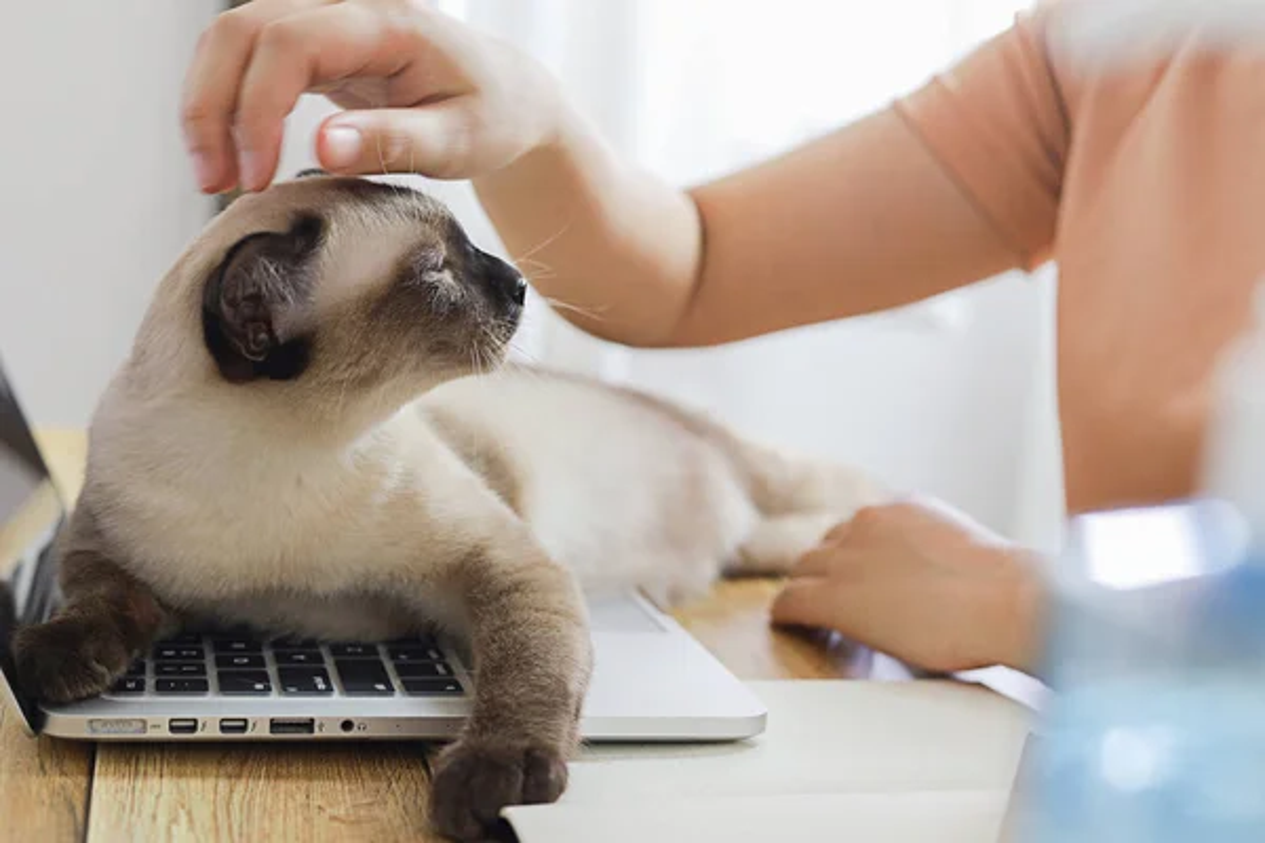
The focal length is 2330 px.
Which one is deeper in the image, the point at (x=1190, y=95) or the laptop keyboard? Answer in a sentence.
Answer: Between the laptop keyboard and the point at (x=1190, y=95), the object deeper in the scene is the point at (x=1190, y=95).
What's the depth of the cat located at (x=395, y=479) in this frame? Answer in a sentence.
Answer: From the lens, the cat located at (x=395, y=479) is about 85.5 centimeters away.
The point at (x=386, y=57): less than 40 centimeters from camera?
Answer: no
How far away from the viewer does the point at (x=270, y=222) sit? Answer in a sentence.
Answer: The distance between the lens and the point at (x=270, y=222) is 81.5 centimeters.
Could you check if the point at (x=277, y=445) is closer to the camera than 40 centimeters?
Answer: no
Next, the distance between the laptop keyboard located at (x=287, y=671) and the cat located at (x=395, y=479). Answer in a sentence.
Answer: From the laptop keyboard located at (x=287, y=671) to the cat located at (x=395, y=479) it is 12.9 centimeters.
